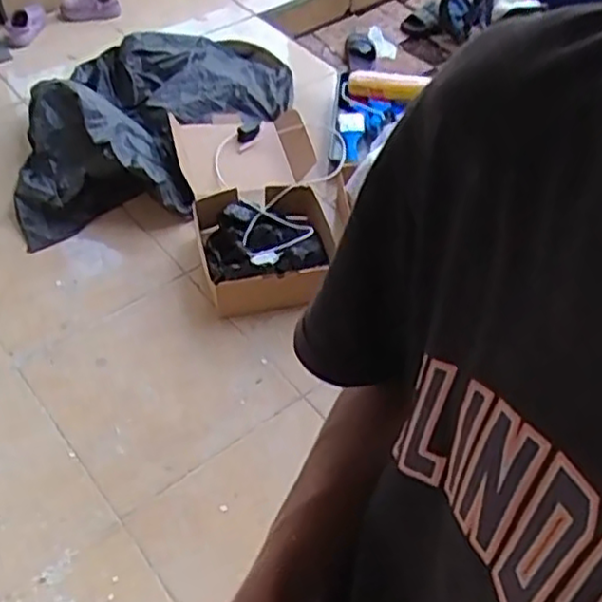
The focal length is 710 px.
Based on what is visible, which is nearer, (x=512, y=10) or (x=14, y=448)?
(x=14, y=448)

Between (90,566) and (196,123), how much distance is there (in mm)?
1096

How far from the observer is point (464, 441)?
0.947 ft

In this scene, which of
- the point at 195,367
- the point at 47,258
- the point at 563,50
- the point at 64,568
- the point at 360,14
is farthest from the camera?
the point at 360,14

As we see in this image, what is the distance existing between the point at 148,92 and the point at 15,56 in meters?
0.57

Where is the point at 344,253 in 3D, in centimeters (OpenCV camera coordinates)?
(2.3, -2.5, 38.0)

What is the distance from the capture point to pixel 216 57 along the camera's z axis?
1.94 metres

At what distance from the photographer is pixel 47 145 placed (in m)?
1.71

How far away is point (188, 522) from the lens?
1.20m

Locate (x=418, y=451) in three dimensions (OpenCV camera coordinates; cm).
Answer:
(5.3, 6.8, 32.1)

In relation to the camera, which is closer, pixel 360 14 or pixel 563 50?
pixel 563 50

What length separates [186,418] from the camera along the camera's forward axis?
1330 mm

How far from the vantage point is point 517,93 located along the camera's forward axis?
0.822ft

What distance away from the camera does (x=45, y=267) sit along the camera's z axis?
1.55m

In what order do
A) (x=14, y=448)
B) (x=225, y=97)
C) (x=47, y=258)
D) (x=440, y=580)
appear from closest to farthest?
(x=440, y=580) → (x=14, y=448) → (x=47, y=258) → (x=225, y=97)

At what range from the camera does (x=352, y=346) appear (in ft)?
1.33

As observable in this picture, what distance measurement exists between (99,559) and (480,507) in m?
1.00

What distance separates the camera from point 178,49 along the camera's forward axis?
1915mm

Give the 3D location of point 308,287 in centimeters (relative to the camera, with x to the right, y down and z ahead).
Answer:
(1.4, -2.8, 143.2)

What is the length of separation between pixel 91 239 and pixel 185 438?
0.55 metres

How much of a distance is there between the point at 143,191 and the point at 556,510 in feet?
4.86

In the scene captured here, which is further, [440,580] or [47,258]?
[47,258]

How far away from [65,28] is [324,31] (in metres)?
0.86
